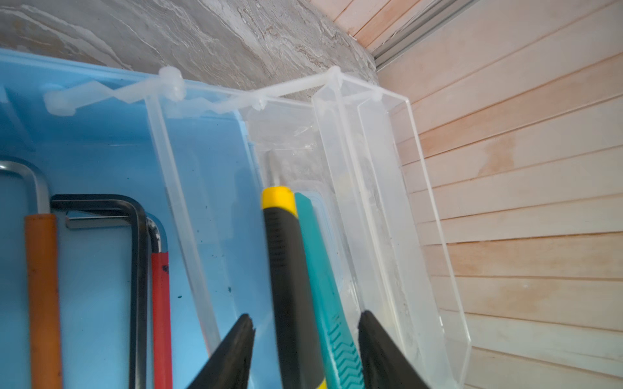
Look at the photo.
> Should the robot move its gripper left or right to get away from the black hex key seen at [135, 252]?
right
> Would the red sleeve seen at [162, 303] come within reach after the fingertips travel 8.6 centimeters straight toward it? Return a boolean.
false
> If the gripper were moved 2.1 centimeters forward, would its fingertips stop short of the black hex key seen at [135, 252]? Return a boolean.
true
